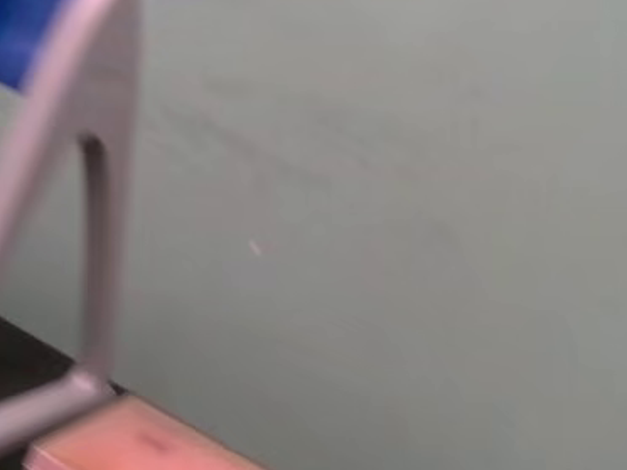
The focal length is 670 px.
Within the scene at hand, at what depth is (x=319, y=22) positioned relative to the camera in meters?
0.681

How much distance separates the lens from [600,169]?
1.982 ft

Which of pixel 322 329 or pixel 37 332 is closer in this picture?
pixel 322 329

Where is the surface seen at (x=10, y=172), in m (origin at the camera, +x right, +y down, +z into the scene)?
(-0.143, -0.029, 0.308)

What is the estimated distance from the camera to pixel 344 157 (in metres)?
0.686

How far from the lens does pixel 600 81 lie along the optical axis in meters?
0.599

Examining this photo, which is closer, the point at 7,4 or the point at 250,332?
the point at 7,4

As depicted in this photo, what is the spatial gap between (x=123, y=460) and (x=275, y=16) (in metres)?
0.508

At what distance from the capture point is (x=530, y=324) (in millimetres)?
636

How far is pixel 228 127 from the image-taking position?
72.6cm

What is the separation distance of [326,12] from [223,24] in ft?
0.378

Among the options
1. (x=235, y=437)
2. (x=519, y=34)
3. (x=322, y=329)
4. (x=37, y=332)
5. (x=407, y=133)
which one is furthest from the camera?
(x=37, y=332)

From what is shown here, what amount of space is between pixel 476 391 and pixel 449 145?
0.800ft

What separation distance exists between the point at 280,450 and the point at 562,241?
1.246ft

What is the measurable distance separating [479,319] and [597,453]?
166 mm

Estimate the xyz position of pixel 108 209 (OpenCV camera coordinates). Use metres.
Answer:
(-0.117, -0.014, 0.376)

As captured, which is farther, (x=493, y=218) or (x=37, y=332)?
(x=37, y=332)

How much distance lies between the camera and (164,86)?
0.748 meters

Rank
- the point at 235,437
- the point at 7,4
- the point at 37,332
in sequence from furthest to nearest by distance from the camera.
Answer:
the point at 37,332, the point at 235,437, the point at 7,4

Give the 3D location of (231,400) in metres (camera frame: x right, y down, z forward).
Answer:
(-0.095, 0.193, 0.761)

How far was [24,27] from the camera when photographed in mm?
331

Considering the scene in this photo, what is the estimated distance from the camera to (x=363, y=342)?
69.9 centimetres

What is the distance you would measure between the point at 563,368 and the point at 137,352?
483mm
